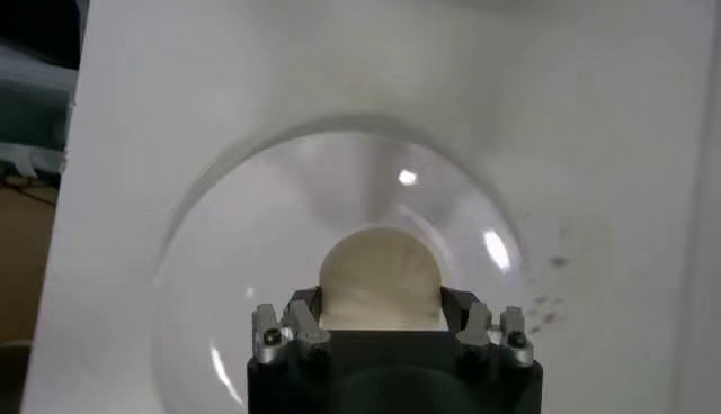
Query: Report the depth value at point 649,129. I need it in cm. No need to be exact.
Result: 38 cm.
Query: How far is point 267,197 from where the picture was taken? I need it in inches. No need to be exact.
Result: 12 in.
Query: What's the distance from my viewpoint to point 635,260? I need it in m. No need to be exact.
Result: 0.38 m.
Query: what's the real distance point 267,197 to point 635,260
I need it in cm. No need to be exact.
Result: 37 cm.
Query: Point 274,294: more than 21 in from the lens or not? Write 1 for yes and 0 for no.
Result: 0
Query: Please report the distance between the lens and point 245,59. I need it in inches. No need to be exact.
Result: 12 in.
